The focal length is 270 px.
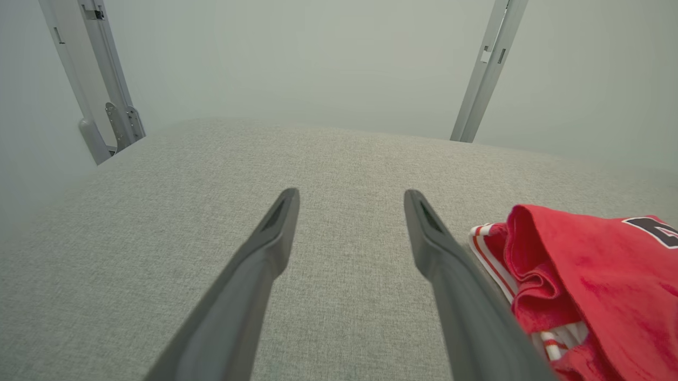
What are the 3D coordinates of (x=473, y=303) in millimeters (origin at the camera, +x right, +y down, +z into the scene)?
(32, 27, 63)

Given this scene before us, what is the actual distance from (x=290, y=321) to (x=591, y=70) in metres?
0.893

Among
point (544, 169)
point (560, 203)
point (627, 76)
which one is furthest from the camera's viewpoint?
point (627, 76)

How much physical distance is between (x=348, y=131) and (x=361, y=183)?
175mm

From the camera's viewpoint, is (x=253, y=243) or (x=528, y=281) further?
(x=528, y=281)

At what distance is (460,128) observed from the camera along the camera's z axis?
745 mm

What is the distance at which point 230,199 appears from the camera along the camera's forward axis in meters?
0.275

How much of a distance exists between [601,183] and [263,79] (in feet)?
2.442

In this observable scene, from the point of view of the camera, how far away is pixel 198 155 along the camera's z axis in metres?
0.347

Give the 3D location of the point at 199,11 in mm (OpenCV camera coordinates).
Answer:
(-345, -443, 623)

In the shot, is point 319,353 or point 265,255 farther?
point 319,353

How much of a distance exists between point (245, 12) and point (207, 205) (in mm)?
581

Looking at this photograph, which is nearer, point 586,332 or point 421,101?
point 586,332

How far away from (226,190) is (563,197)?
16.02 inches

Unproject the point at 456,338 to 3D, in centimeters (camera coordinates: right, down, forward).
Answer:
(2.8, 3.6, 6.3)

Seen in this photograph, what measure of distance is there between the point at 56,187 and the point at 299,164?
2.199 ft

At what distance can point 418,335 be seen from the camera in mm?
184

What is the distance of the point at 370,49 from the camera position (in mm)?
647

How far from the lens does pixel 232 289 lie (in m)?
0.067

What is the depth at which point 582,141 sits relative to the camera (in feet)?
2.381

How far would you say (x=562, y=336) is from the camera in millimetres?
161

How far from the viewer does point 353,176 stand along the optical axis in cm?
32.3

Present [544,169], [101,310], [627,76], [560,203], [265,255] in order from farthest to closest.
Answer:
[627,76]
[544,169]
[560,203]
[101,310]
[265,255]
